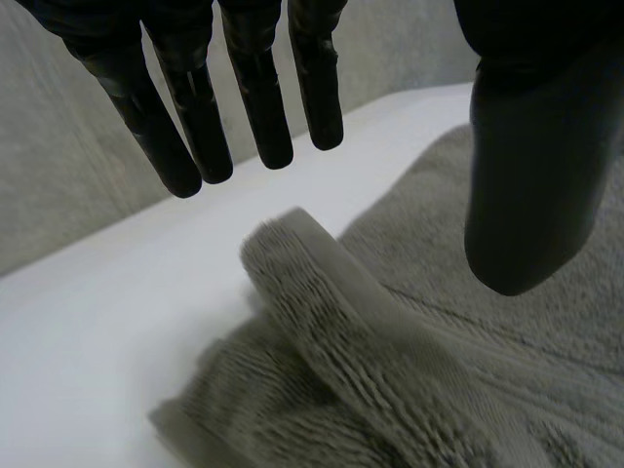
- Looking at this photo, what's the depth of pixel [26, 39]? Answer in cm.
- 47.8 cm
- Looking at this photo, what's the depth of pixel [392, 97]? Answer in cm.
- 85.3 cm
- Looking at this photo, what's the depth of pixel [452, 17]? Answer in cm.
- 102.1 cm
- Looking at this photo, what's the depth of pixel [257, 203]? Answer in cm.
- 46.5 cm
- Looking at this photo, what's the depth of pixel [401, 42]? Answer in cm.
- 91.0 cm
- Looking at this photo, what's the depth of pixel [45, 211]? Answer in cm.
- 52.2 cm
